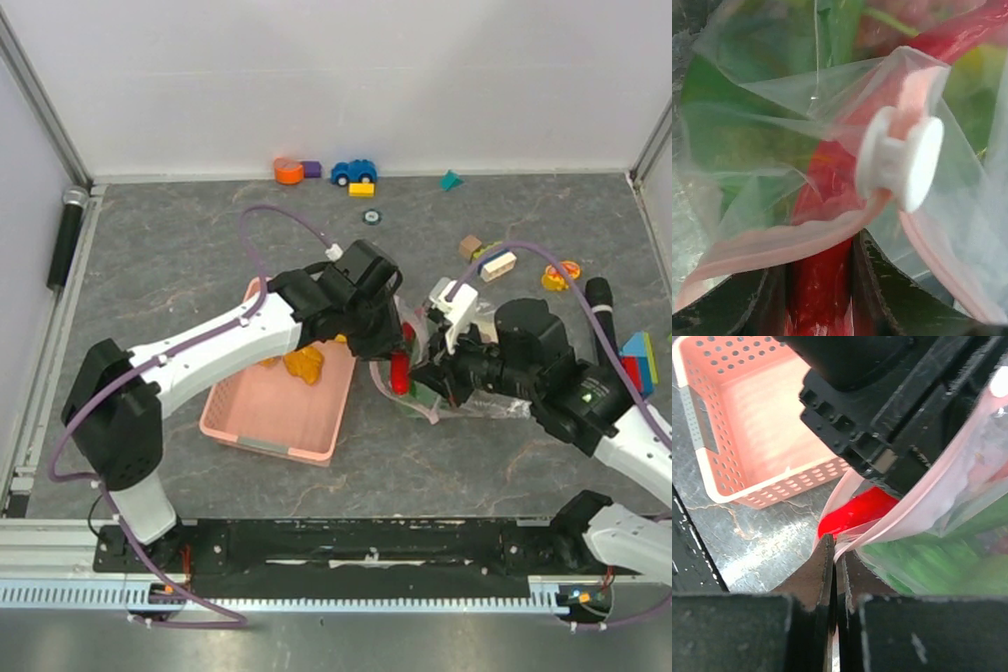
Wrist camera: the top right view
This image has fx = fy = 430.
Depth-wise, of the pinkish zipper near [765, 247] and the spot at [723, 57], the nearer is the pinkish zipper near [765, 247].
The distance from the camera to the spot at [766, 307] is 8.5 cm.
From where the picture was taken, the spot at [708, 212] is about 27.5 cm away.
